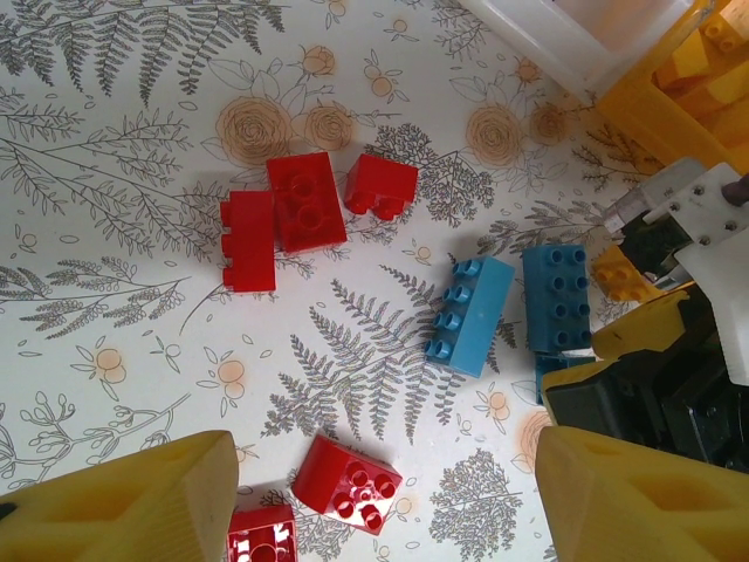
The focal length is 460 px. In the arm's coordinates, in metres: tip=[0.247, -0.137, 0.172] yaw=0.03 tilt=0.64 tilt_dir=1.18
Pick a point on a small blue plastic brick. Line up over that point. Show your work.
Small blue plastic brick: at (466, 322)
Where the gripper would land: (299, 381)
Offset right in the picture ~ 0.083 m
Offset up in the picture ~ 0.030 m
Picture right, in the arm's axes = (cos(yaw), sin(yaw)) = (cos(0.03), sin(0.03)) = (1.000, 0.030)
Picture up, in the arm's axes = (-sin(yaw), cos(yaw)) = (-0.030, 1.000)
Move = offset right * picture right + offset up * picture up = 0.083 * (1.000, 0.030) + 0.030 * (-0.030, 1.000) = (0.082, 0.032) m
New position = tip + move = (0.247, -0.137) + (0.082, 0.032) = (0.329, -0.105) m
Distance to move = sqrt(0.082**2 + 0.032**2) = 0.088 m
Lined up before moving (within 0.02 m)? 0.088 >= 0.02, so no
